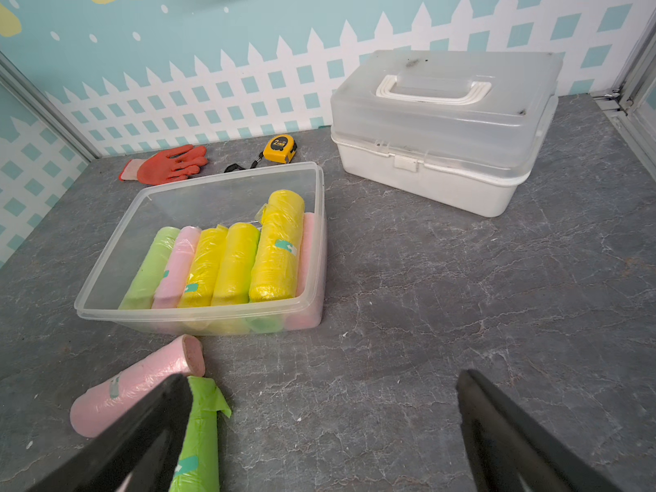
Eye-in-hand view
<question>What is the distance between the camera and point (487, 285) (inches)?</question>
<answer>13.0 in.</answer>
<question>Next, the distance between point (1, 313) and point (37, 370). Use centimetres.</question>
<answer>18.3 cm.</answer>
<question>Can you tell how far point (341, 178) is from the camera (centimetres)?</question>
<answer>48.5 cm.</answer>
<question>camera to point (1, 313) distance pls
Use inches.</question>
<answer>18.8 in.</answer>
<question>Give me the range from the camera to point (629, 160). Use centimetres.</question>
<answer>38.4 cm.</answer>
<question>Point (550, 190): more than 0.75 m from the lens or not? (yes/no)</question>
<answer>No.</answer>
